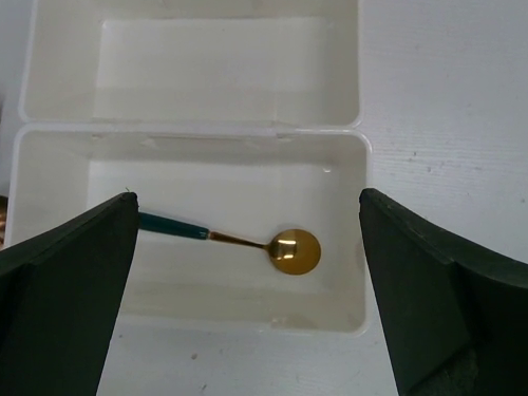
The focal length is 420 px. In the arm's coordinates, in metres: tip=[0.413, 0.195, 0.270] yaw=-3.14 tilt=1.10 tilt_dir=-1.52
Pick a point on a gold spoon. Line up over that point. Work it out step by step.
Gold spoon: pixel (295, 250)
Spot straight below the gripper: (281, 225)
Offset right in the image ≈ 0.012 m
Offset up in the image ≈ -0.022 m
Image right, in the arm's axes = (cos(yaw), sin(yaw)) = (cos(-3.14), sin(-3.14)) = (-1.000, -0.002)
Image up, in the arm's axes = (-sin(yaw), cos(yaw)) = (0.002, -1.000)
Move = offset right × image right + offset up × image up = 0.012 × (-1.000, -0.002) + (-0.022) × (0.002, -1.000) = (-0.012, 0.022) m
Goal = tip + move = (0.413, 0.195) + (-0.012, 0.022) = (0.401, 0.217) m
Distance to move = √((-0.012)² + 0.022²) = 0.025 m
Lined up before moving (within 0.02 m)? 0.025 ≥ 0.02, so no
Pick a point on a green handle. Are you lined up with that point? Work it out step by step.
Green handle: pixel (149, 222)
Spot straight below the gripper: (281, 225)
Offset right in the image ≈ -0.121 m
Offset up in the image ≈ 0.004 m
Image right, in the arm's axes = (cos(yaw), sin(yaw)) = (cos(-3.14), sin(-3.14)) = (-1.000, -0.002)
Image up, in the arm's axes = (-sin(yaw), cos(yaw)) = (0.002, -1.000)
Move = offset right × image right + offset up × image up = -0.121 × (-1.000, -0.002) + 0.004 × (0.002, -1.000) = (0.121, -0.004) m
Goal = tip + move = (0.413, 0.195) + (0.121, -0.004) = (0.534, 0.191) m
Distance to move = √(0.121² + (-0.004)²) = 0.121 m
Lined up (within 0.02 m)? 0.121 ≥ 0.02, so no
